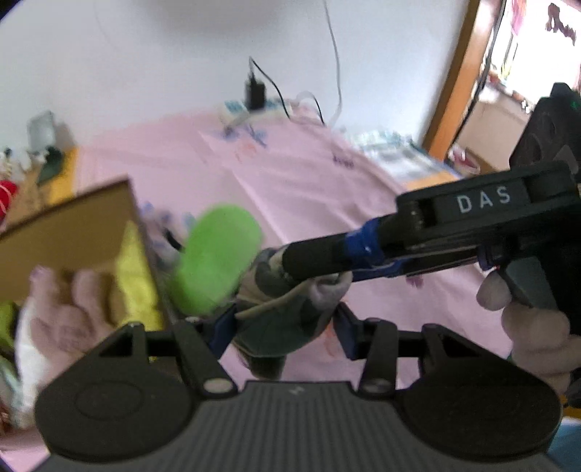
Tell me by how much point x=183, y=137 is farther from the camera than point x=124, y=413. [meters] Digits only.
0.469
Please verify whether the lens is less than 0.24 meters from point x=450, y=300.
no
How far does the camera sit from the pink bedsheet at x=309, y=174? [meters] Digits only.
0.463
